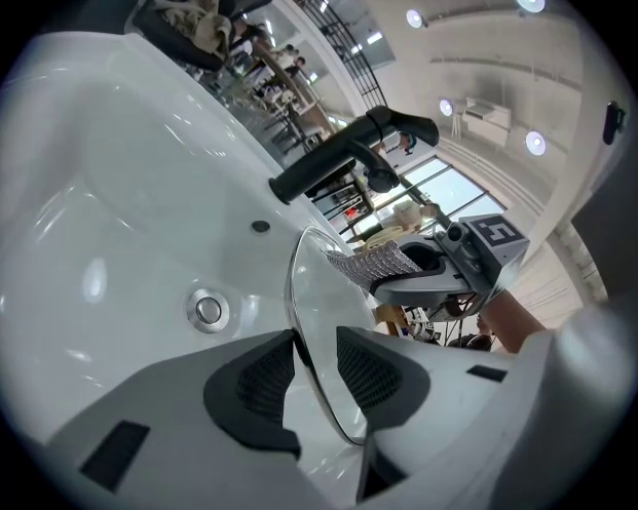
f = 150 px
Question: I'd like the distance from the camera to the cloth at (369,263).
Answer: 131 mm or so.

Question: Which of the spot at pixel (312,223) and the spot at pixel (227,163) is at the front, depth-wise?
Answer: The spot at pixel (227,163), by the look of it.

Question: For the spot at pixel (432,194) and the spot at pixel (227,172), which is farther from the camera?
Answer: Looks like the spot at pixel (432,194).

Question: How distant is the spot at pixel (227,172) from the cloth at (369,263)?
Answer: Around 163 mm.

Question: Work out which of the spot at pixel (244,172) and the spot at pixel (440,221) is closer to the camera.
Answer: The spot at pixel (244,172), it seems.

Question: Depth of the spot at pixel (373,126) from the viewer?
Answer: It's roughly 140 mm from the lens.

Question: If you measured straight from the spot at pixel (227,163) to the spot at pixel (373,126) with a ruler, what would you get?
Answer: approx 167 mm

